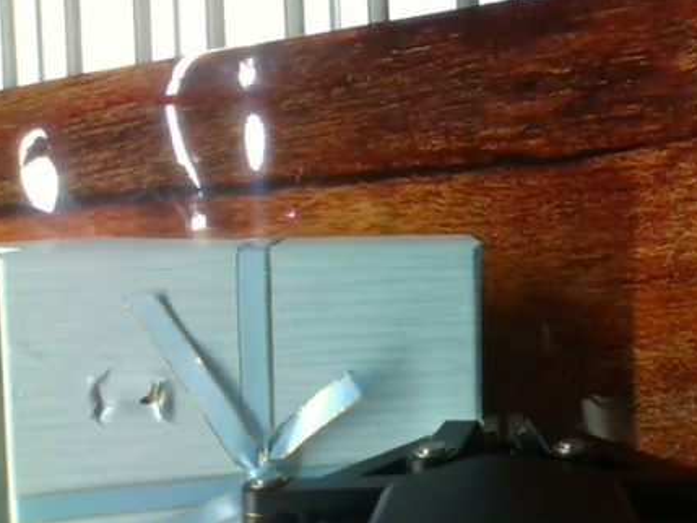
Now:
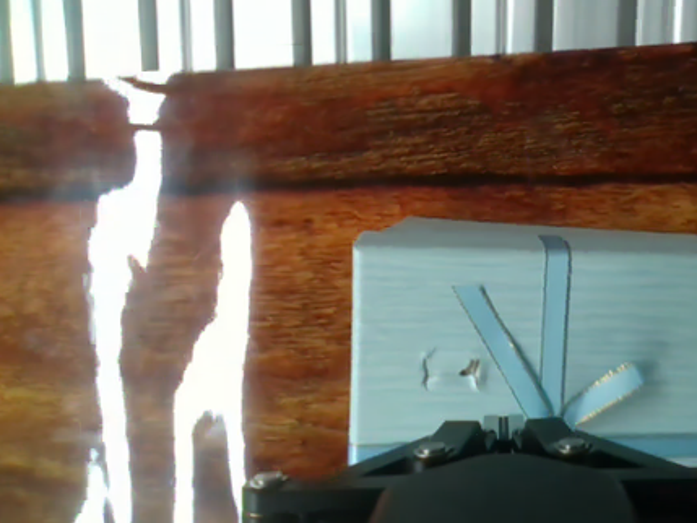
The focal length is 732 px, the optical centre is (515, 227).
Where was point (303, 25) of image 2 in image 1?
[7, 49]
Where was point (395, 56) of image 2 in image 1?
[86, 68]
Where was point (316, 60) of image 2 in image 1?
[21, 80]
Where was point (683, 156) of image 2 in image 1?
[358, 153]
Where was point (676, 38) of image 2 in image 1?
[343, 20]
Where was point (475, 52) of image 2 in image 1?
[155, 56]
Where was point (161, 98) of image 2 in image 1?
out of view
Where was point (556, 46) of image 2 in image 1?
[229, 41]
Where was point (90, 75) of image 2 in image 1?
out of view
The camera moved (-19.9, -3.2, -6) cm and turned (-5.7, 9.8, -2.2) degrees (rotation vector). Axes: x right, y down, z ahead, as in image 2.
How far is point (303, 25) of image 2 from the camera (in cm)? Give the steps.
Same point in image 1: (7, 49)
Lens distortion: small
Without the rotation = (7, 49) rotated by (5.7, -9.8, 2.2) degrees = (-219, -91)
Disparity in x = -219 - 303 = -522 px
Pixels from centre = -219 - 515 = -734 px
Depth = (focal length · move right - pixels from centre · move ahead) / disparity = (732 · (-19.9) - (-734) · (-6)) / (-522) = (-14566.8 - 4404) / (-522) = -18970.8 / (-522) = 36.3 cm
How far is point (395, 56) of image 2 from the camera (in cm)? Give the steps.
Same point in image 1: (86, 68)
Lens distortion: small
Without the rotation = (86, 68) rotated by (5.7, -9.8, 2.2) degrees = (-111, -59)
Disparity in x = -111 - 395 = -506 px
Pixels from centre = -111 - 515 = -626 px
Depth = (focal length · move right - pixels from centre · move ahead) / disparity = (732 · (-19.9) - (-626) · (-6)) / (-506) = (-14566.8 - 3756) / (-506) = -18322.8 / (-506) = 36.2 cm
